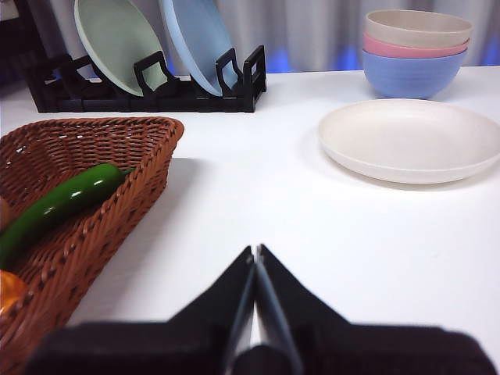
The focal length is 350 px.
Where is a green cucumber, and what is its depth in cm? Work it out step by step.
Pixel: (58, 203)
Edges: (48, 191), (67, 219)
Span in pixels = sqrt((67 - 48)^2 + (219 - 191)^2) = 34 px
Actual span: about 3.0 cm
Depth = focal length * actual span / span in pixels = 350 * 3.0 / 34 = 30.9 cm
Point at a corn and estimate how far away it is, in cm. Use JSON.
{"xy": [8, 291], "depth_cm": 22.5}
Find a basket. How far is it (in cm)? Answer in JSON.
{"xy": [109, 203], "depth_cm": 26.0}
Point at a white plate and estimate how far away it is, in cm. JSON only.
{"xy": [410, 139], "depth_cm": 43.8}
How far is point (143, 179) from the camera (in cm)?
29.7
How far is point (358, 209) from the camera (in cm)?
33.4
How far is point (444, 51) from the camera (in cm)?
47.8
